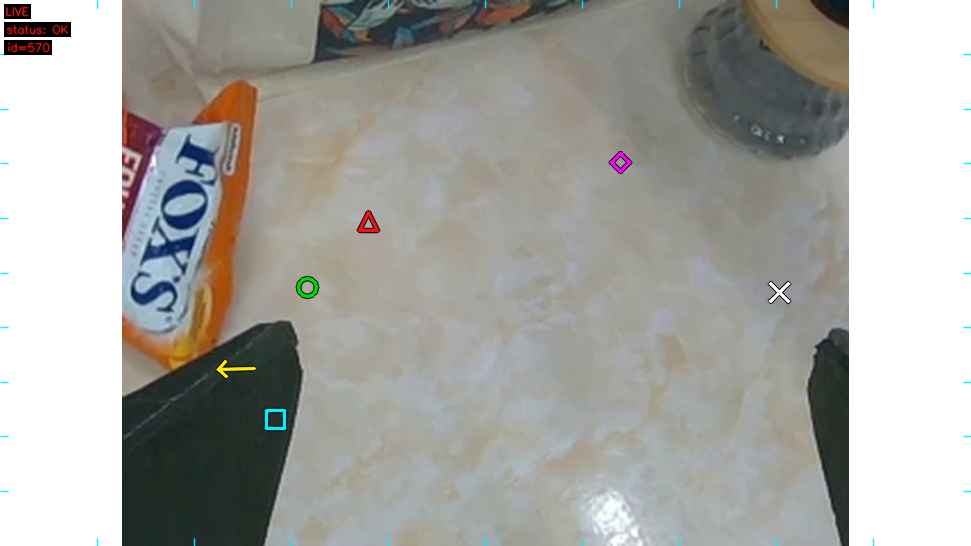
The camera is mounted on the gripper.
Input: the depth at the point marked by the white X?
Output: 18.9 inches.
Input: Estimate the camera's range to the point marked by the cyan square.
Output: 5.6 inches.
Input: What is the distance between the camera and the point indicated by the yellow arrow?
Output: 4.9 inches.
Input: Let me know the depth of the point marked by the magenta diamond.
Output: 19.6 inches.
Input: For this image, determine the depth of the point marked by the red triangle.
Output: 18.0 inches.
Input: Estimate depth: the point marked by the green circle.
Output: 17.3 inches.
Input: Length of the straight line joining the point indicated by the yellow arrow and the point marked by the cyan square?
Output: 0.8 inches.
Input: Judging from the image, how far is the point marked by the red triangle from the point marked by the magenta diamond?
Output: 5.7 inches.
